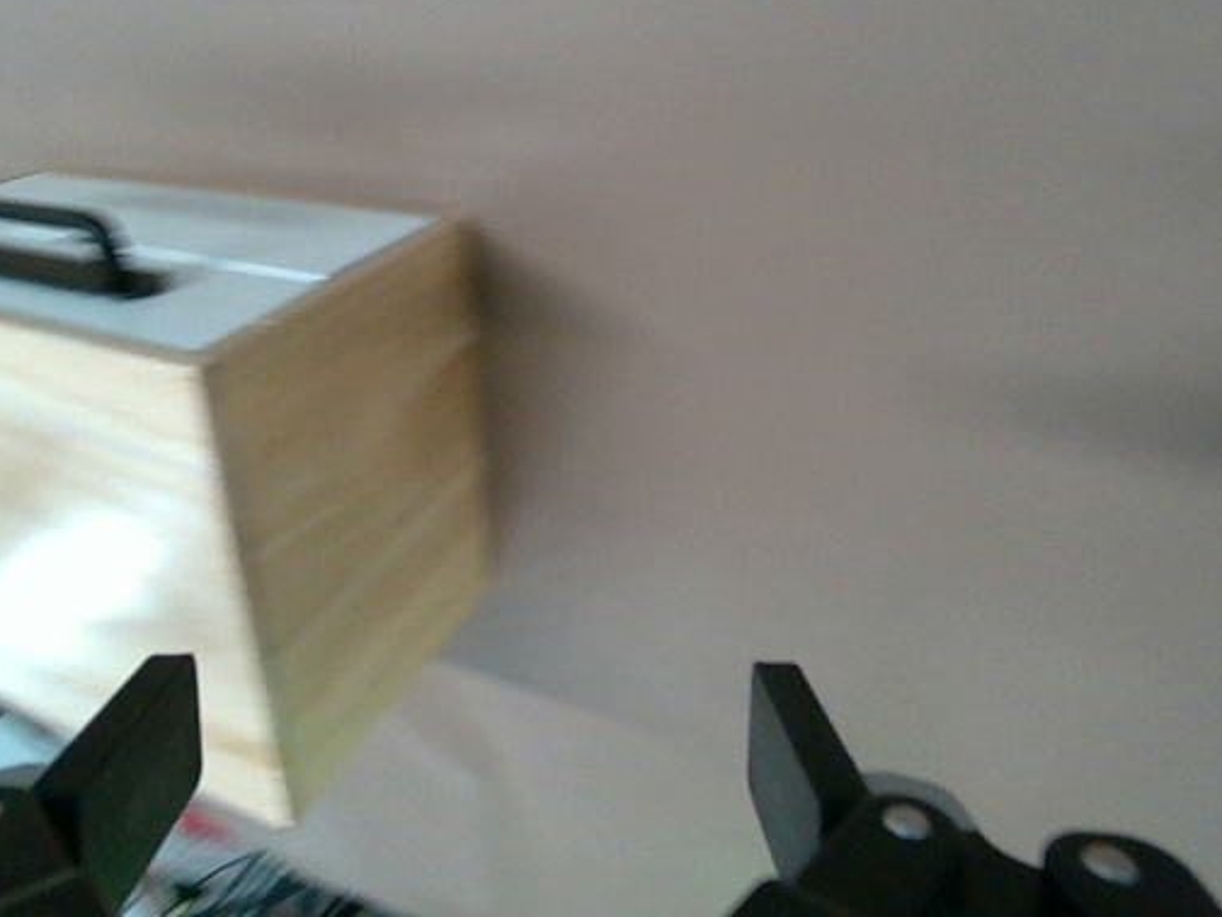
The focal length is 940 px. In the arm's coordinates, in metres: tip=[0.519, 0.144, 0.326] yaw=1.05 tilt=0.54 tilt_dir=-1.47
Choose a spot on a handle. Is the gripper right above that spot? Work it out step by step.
Handle: at (8, 246)
Where the gripper would land: (822, 205)
Error right in the image ≈ -0.388 m
Error up in the image ≈ -0.030 m
Image right, in the arm's axes = (cos(yaw), sin(yaw)) = (cos(1.05), sin(1.05)) = (0.498, 0.867)
Image up, in the arm's axes = (-sin(yaw), cos(yaw)) = (-0.867, 0.498)
Move = error right × image right + error up × image up = -0.388 × (0.498, 0.867) + (-0.030) × (-0.867, 0.498) = (-0.167, -0.351) m
New position = tip + move = (0.519, 0.144) + (-0.167, -0.351) = (0.352, -0.207) m
Distance to move = √((-0.167)² + (-0.351)²) = 0.389 m
Lined up (within 0.02 m)? 0.389 ≥ 0.02, so no
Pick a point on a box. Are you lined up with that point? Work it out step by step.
Box: at (343, 530)
Where the gripper would land: (822, 205)
Error right in the image ≈ -0.195 m
Error up in the image ≈ -0.156 m
Image right, in the arm's axes = (cos(yaw), sin(yaw)) = (cos(1.05), sin(1.05)) = (0.498, 0.867)
Image up, in the arm's axes = (-sin(yaw), cos(yaw)) = (-0.867, 0.498)
Move = error right × image right + error up × image up = -0.195 × (0.498, 0.867) + (-0.156) × (-0.867, 0.498) = (0.038, -0.247) m
New position = tip + move = (0.519, 0.144) + (0.038, -0.247) = (0.557, -0.103) m
Distance to move = √(0.038² + (-0.247)²) = 0.250 m
Lined up (within 0.02 m)? 0.250 ≥ 0.02, so no
